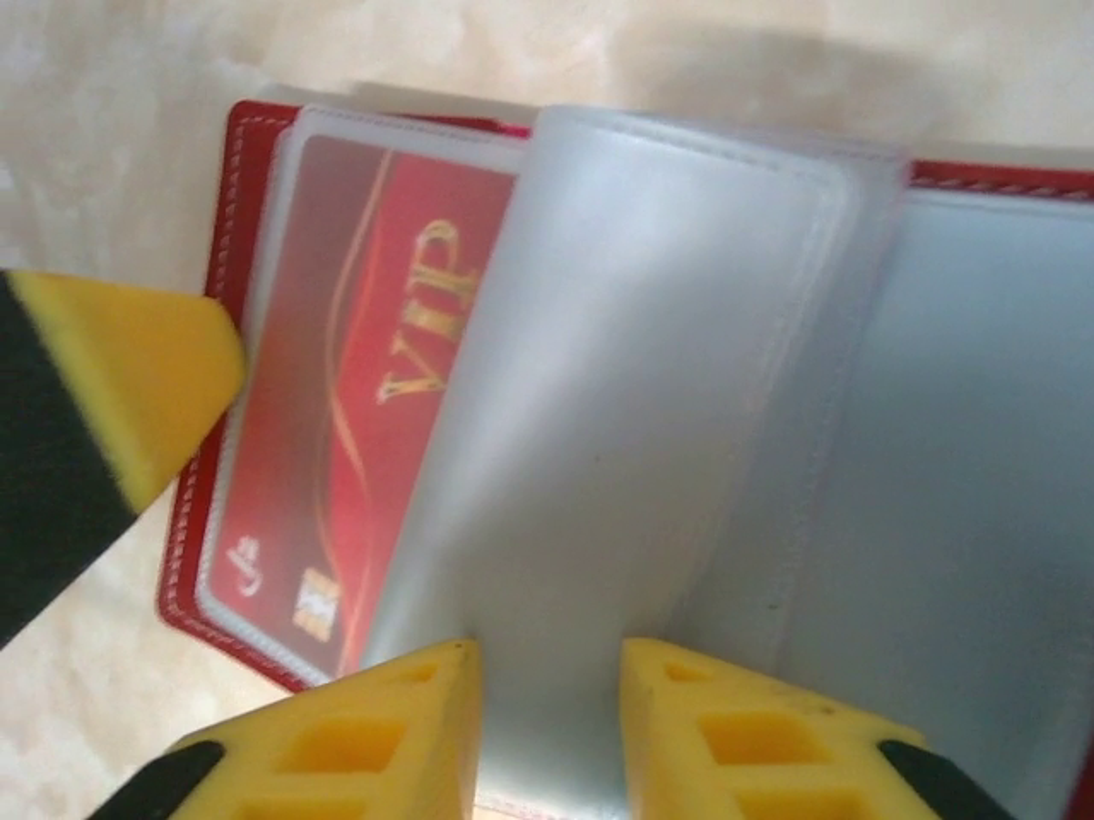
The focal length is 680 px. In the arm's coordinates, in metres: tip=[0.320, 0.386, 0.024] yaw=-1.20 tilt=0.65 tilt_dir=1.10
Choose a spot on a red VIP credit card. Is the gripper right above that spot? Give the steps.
Red VIP credit card: pixel (363, 299)
Where the gripper would land: (552, 670)
Error right in the picture ~ -0.032 m
Error up in the picture ~ 0.054 m
Picture right, in the arm's axes = (cos(yaw), sin(yaw)) = (cos(-1.20), sin(-1.20)) = (0.362, -0.932)
Picture up, in the arm's axes = (-sin(yaw), cos(yaw)) = (0.932, 0.362)
Move = error right * picture right + error up * picture up = -0.032 * (0.362, -0.932) + 0.054 * (0.932, 0.362) = (0.039, 0.049) m
New position = tip + move = (0.320, 0.386) + (0.039, 0.049) = (0.359, 0.435) m
Distance to move = sqrt(0.039**2 + 0.049**2) = 0.063 m
Lined up (within 0.02 m)? 0.063 >= 0.02, so no
